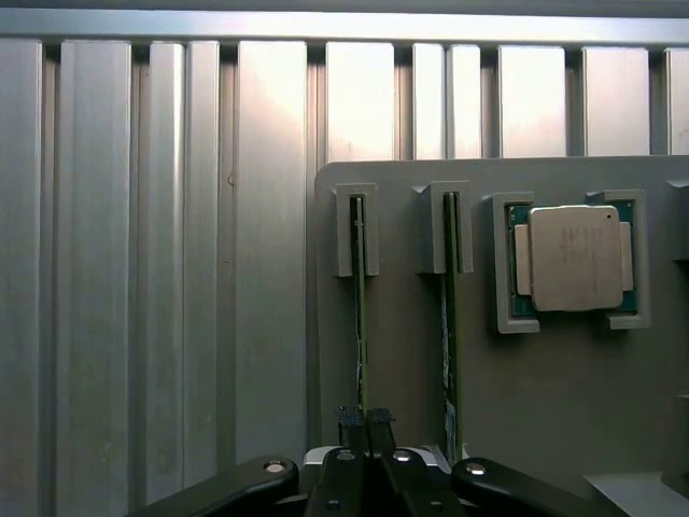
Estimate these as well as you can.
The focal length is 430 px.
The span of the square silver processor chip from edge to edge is 3.8 centimeters.
